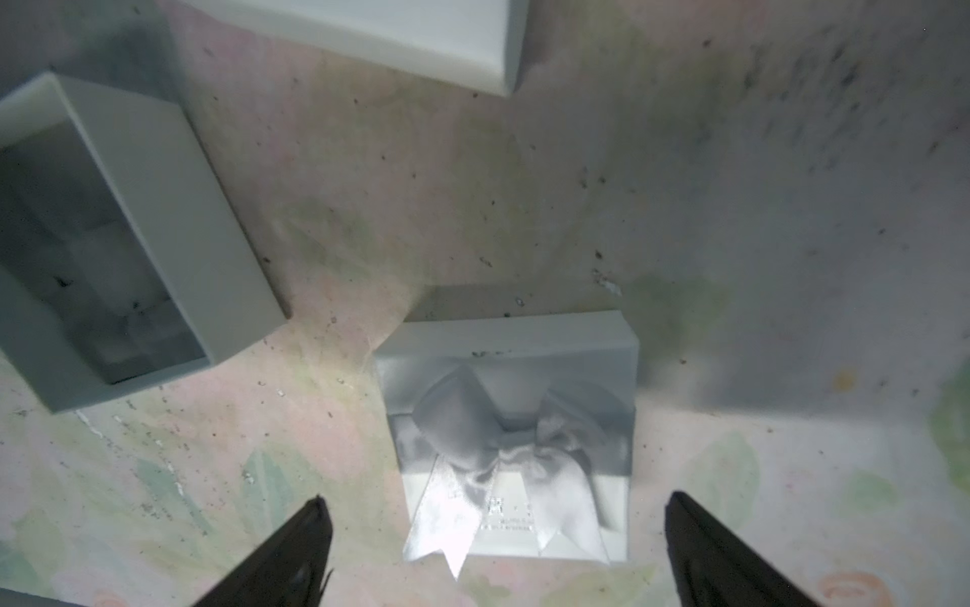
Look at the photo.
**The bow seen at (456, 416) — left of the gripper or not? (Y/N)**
Y

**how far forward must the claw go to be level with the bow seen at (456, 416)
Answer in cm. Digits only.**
1.4

